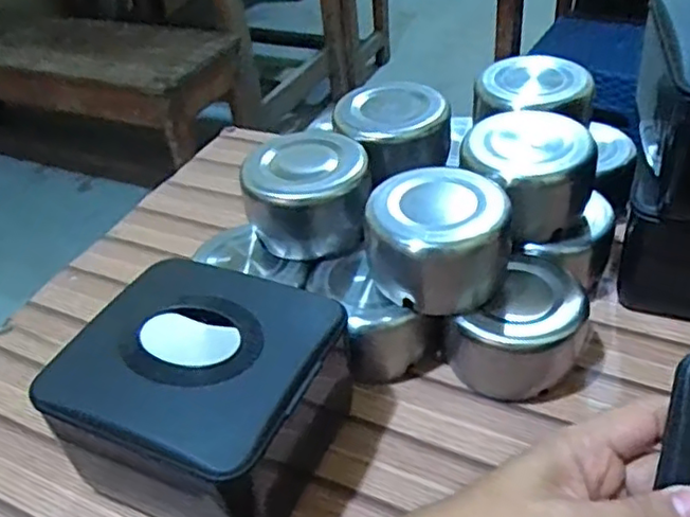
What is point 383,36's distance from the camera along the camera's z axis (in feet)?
8.119

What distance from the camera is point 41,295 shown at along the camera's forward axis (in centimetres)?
50.8

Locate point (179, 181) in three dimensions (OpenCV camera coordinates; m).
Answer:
(-0.155, -0.072, 0.633)

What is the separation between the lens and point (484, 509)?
0.277m

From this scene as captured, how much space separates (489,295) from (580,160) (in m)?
0.105

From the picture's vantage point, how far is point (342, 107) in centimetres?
49.4

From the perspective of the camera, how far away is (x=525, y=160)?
1.393ft

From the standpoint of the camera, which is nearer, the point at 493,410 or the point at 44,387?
the point at 44,387

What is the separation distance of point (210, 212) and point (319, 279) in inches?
10.71

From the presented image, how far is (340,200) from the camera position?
16.55 inches

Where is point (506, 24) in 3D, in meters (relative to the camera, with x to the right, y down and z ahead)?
(0.347, -0.502, 1.457)

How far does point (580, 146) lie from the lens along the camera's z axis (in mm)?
420

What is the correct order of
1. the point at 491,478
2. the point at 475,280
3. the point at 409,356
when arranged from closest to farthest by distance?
the point at 491,478 < the point at 475,280 < the point at 409,356

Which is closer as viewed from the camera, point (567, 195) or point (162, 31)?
point (567, 195)

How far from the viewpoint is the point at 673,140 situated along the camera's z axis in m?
0.350

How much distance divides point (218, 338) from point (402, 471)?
13.1 centimetres

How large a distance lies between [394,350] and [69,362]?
18.2 cm

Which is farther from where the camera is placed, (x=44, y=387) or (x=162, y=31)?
(x=162, y=31)

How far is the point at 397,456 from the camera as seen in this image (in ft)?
1.246

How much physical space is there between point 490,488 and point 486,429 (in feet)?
0.367

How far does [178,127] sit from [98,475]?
1.327 meters

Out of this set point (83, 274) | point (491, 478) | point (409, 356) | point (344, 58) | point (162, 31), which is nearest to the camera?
point (491, 478)

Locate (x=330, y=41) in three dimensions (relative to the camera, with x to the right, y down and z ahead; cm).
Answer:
(-4.5, -68.4, 214.0)
